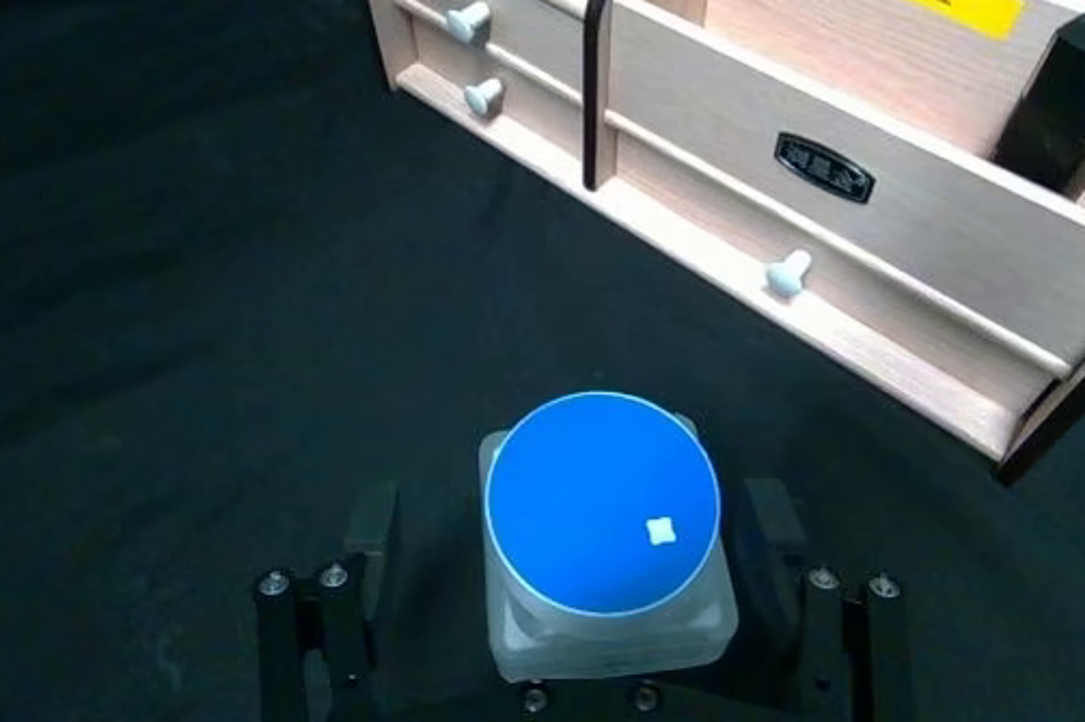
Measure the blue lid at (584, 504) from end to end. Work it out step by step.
True span ≈ 5.2 cm
Edges: (486, 504), (719, 504)
Span in pixels = 719 - 486 = 233 px
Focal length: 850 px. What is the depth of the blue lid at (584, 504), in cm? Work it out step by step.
Depth = focal length * true span / span in pixels = 850 * 5.2 / 233 = 19.0 cm
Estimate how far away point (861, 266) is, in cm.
25.3
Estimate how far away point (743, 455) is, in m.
0.260
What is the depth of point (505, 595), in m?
0.194
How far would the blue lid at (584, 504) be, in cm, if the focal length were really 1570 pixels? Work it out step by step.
Depth = focal length * true span / span in pixels = 1570 * 5.2 / 233 = 35.0 cm
